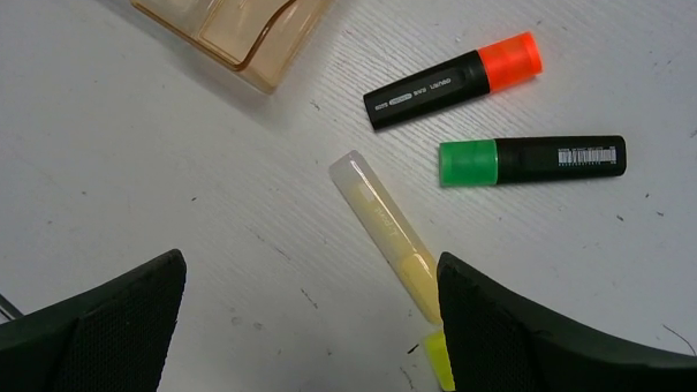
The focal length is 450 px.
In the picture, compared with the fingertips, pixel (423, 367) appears lower.
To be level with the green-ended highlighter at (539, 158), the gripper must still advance 4 inches.
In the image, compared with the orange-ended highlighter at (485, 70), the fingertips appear lower.
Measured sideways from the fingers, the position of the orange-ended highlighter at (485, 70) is 4 inches right.
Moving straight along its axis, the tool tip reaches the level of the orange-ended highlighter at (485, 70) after 6 inches.
